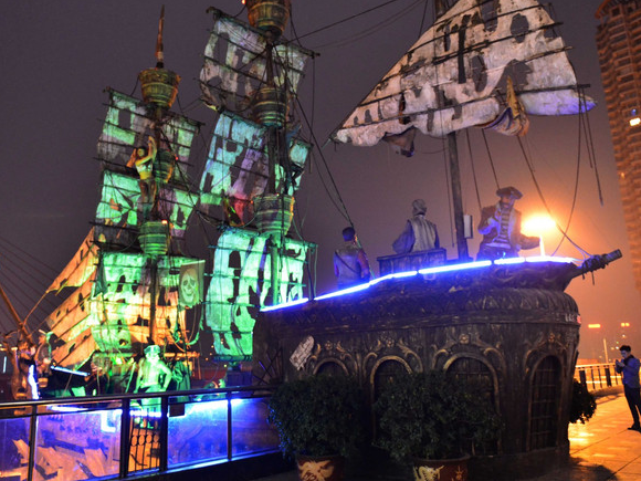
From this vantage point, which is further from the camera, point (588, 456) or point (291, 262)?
point (291, 262)

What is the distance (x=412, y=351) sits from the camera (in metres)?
8.97

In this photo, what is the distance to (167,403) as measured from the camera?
826 cm

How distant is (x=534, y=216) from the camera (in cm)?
1103

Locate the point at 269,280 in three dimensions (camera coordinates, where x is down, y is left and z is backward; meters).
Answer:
(3.11, 4.08, -40.68)

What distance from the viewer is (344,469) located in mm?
8808

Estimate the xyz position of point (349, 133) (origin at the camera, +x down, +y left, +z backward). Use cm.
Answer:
(-304, -82, -1449)

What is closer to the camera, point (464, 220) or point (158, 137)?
point (464, 220)

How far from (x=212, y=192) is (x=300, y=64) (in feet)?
40.0

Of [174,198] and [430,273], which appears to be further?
[174,198]

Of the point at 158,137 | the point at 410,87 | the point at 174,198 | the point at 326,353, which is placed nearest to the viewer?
the point at 326,353

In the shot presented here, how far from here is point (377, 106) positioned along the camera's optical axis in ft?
46.9

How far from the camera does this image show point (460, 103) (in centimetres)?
1312

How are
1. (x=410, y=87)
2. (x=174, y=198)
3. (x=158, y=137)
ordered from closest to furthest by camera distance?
(x=410, y=87) < (x=158, y=137) < (x=174, y=198)

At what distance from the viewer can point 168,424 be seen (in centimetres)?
819

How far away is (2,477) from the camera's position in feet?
21.1

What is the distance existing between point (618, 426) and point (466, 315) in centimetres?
798

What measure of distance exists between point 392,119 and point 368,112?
2.56 ft

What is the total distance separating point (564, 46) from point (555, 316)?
6.69m

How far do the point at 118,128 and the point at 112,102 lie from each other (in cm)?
251

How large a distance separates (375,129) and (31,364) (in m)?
13.2

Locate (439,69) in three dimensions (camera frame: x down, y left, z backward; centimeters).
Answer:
(-453, -312, -1357)

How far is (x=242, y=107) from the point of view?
117 feet
